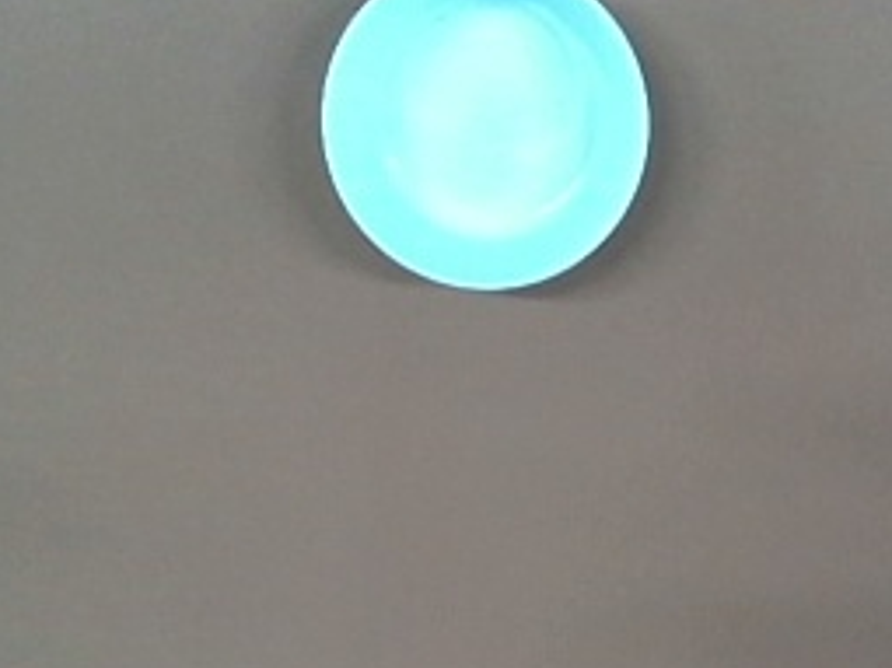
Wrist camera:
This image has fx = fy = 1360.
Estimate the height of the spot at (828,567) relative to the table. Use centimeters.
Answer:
0.0
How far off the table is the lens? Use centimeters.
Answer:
55.6
